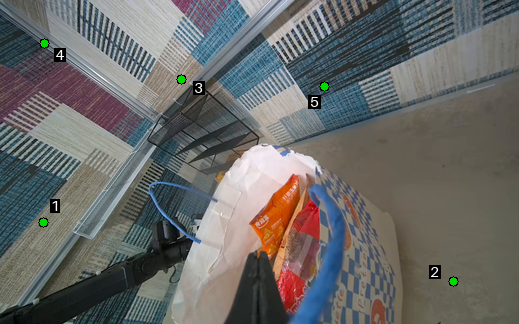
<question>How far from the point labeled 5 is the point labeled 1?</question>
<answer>My estimate is 962 mm.</answer>
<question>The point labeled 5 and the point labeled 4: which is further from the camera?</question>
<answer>The point labeled 4 lies farther out.</answer>
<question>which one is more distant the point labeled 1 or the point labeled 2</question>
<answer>The point labeled 1 is further away.</answer>
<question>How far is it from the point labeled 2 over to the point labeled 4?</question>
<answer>About 1246 mm, straight-line.</answer>
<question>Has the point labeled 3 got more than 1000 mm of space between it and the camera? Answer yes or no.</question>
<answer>no</answer>
